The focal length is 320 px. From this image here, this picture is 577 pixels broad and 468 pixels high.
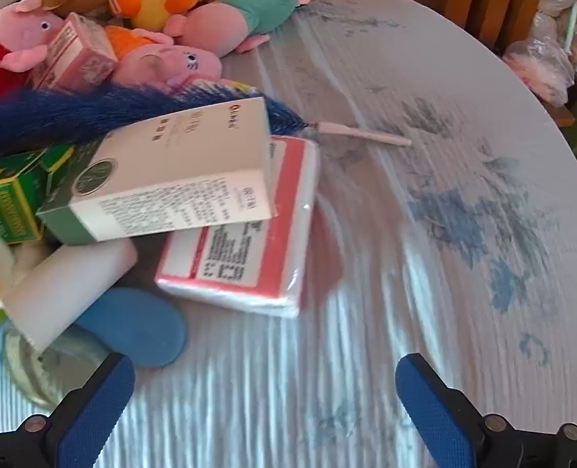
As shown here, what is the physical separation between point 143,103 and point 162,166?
0.270 feet

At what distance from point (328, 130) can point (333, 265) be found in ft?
0.428

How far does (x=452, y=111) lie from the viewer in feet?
0.988

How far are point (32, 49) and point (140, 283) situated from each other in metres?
0.260

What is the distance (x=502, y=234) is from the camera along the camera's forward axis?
0.768ft

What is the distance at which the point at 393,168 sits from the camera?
26.6cm

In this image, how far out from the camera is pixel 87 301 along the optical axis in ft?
0.588

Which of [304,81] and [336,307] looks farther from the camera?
[304,81]

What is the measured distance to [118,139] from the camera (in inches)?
7.11

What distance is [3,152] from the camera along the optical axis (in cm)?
15.7

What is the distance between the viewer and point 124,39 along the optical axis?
0.872 ft

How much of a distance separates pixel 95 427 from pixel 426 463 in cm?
20.6

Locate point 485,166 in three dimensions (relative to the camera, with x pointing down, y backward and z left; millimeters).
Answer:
(-70, -267, -194)

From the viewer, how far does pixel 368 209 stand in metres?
0.248

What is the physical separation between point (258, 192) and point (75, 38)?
250mm

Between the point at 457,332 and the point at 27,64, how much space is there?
42.8cm

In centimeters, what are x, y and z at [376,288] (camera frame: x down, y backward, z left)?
(3.8, -22.0, -6.3)

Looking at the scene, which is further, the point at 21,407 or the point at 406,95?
the point at 406,95

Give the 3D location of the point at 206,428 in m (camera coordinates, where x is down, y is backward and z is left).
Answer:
(0.131, -0.181, 0.054)

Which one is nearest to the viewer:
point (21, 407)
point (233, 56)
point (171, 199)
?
point (171, 199)

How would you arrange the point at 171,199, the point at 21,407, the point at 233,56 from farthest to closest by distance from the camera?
the point at 233,56, the point at 21,407, the point at 171,199

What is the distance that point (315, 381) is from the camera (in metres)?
0.194

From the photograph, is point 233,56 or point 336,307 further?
point 233,56
